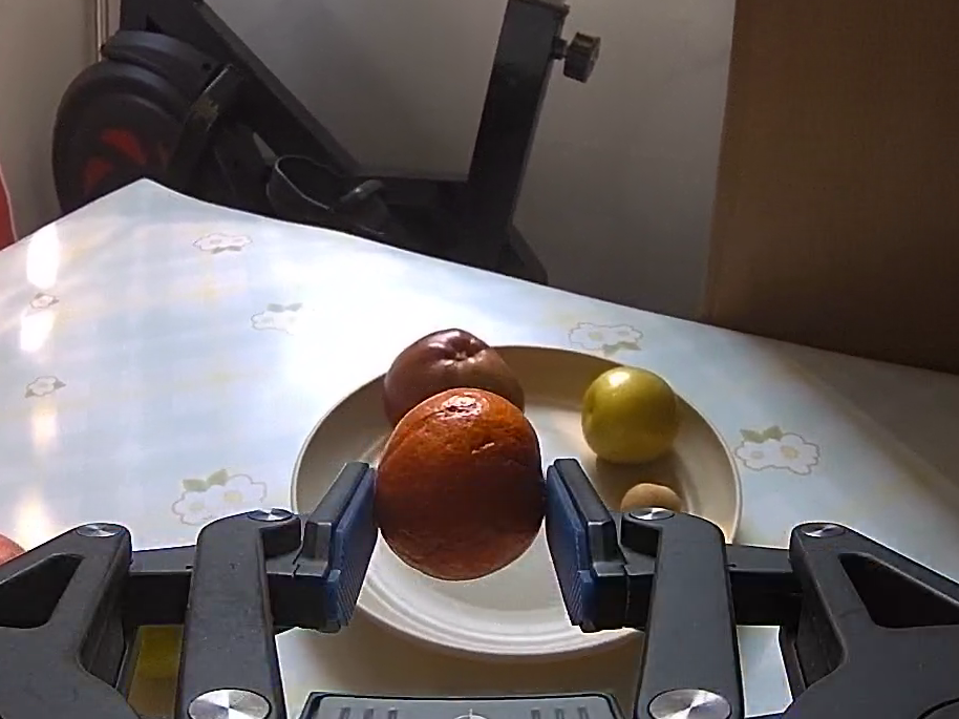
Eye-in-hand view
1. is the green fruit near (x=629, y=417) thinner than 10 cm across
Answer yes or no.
Yes.
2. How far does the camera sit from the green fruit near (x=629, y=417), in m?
Approximately 0.350 m.
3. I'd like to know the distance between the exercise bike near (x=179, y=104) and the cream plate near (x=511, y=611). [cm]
Approximately 92.1 cm.
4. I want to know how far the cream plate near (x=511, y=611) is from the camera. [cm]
Approximately 29.6 cm.
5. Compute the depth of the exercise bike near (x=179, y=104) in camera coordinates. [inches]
Approximately 40.2 in.
